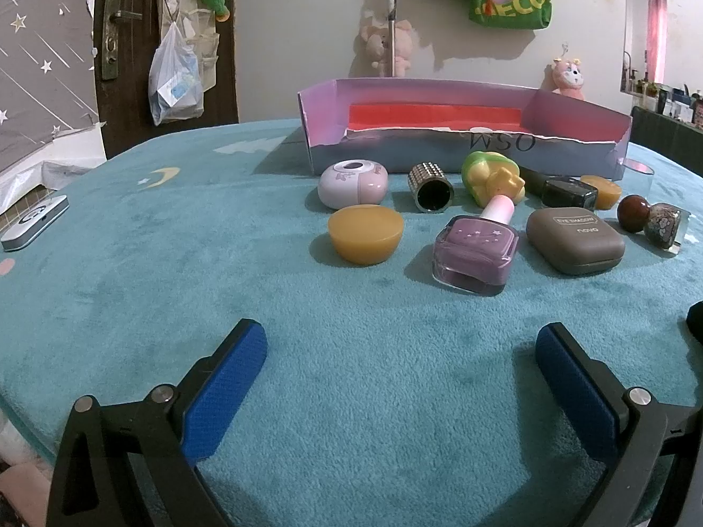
Assuming x increases rightward, does the pink nail polish bottle at pixel x=474, y=251 have a smaller x-coordinate than the image's centre pixel? Return JSON.
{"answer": "no"}
Suppose the arm on whichever side of the frame is closer handles the brown eye shadow case at pixel x=571, y=236. Is that the right-side arm? Return JSON.
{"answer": "yes"}
In a per-half count of items, which half's total, right or left, does the green-and-yellow toy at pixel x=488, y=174 add to? Return JSON.
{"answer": "right"}
